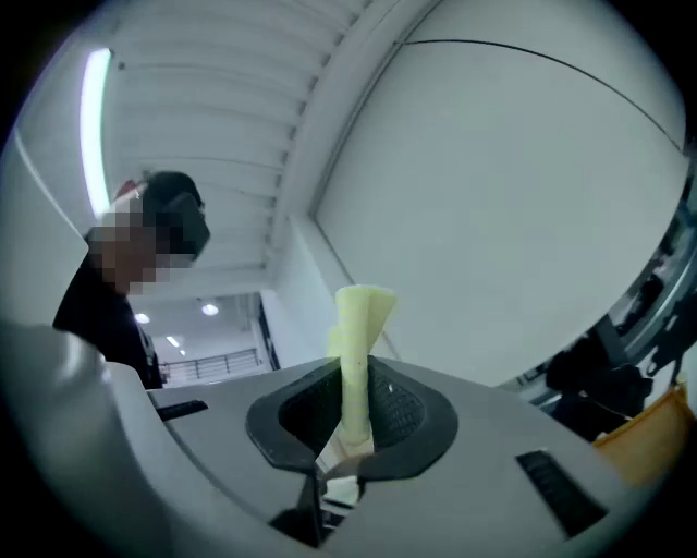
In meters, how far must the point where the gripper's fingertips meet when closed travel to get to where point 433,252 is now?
0.731

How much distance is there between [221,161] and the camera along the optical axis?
1013 mm

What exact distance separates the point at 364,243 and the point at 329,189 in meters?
0.690

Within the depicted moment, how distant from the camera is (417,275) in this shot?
2.594 ft

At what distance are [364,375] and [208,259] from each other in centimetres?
237.6

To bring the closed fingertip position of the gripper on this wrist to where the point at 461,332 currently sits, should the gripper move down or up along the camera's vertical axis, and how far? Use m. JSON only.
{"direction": "down", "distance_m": 0.191}

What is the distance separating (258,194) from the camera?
4.722 feet

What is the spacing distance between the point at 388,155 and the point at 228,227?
1.729m

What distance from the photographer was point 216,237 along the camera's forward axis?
4.894 ft

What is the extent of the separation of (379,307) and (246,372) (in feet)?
24.559

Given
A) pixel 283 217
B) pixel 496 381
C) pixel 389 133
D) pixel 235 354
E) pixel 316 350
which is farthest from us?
pixel 235 354

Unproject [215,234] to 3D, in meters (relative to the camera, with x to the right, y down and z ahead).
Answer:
(-1.547, -0.467, 1.466)

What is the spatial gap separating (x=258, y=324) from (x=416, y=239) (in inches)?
276.64

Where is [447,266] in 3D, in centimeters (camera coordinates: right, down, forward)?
(40.3, -4.8, 67.3)

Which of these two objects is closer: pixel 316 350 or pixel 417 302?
pixel 417 302

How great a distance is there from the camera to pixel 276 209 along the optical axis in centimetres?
153.2

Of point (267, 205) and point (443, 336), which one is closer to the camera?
point (443, 336)

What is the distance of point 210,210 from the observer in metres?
1.265

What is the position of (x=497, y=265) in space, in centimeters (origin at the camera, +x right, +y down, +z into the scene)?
(53.5, -4.5, 51.2)

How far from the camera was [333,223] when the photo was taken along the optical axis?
1330mm

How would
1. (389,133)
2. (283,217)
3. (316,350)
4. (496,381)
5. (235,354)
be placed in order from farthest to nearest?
(235,354), (283,217), (316,350), (389,133), (496,381)

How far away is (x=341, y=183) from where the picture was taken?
1.210 m

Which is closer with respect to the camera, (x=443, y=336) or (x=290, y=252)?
(x=443, y=336)

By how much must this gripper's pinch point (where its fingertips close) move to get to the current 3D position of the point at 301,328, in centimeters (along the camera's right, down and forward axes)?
(-51.9, 44.3, 140.5)

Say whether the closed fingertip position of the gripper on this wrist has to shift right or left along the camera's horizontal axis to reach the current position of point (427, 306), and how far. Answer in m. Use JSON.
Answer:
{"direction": "right", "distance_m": 0.355}

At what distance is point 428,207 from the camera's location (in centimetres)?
71.2

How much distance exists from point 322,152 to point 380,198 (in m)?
0.762
